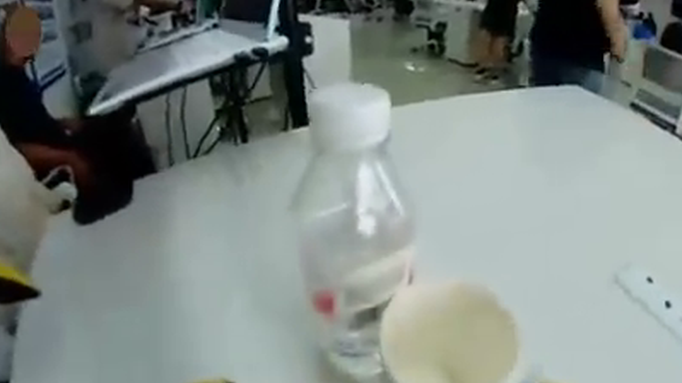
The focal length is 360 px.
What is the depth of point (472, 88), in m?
3.090
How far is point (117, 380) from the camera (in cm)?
20.6
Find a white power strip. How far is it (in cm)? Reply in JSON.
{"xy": [640, 284], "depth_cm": 28.1}
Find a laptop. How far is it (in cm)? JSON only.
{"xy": [245, 33], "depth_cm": 44.4}
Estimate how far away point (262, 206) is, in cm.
37.7
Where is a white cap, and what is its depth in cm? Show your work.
Position in the image: (351, 113)
Endpoints: (310, 117), (390, 117)
Size in pixels = 390 - 310 = 80 px
Physical size ≈ 3.0 cm
Depth = focal length × physical size / size in pixels = 360 × 3.0 / 80 = 13.5 cm
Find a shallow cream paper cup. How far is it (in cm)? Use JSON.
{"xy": [450, 344], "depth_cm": 16.2}
